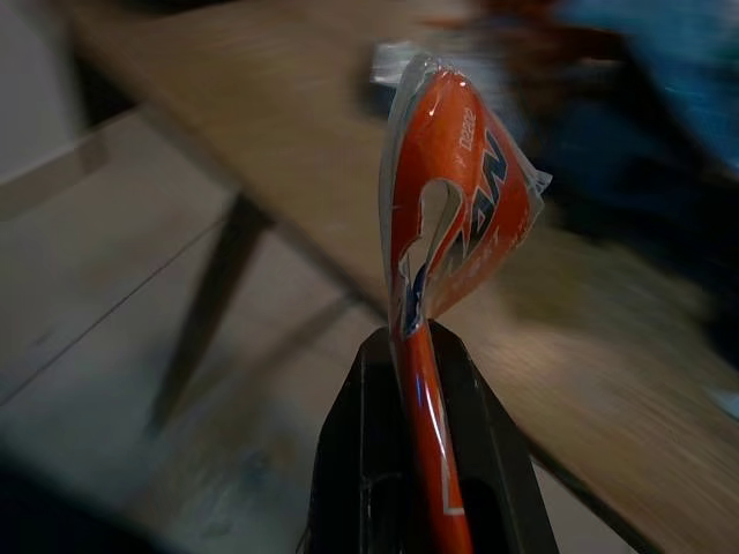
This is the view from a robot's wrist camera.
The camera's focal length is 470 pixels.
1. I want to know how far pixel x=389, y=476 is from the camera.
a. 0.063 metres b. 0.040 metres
a. 0.063 metres
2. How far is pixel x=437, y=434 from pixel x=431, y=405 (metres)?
0.004 metres
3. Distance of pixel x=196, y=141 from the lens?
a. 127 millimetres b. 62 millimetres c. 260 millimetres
c. 260 millimetres
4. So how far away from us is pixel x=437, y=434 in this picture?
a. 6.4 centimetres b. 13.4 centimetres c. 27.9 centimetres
a. 6.4 centimetres
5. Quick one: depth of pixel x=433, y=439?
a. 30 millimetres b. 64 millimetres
b. 64 millimetres
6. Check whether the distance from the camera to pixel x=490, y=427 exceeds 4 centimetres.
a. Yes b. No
a. Yes
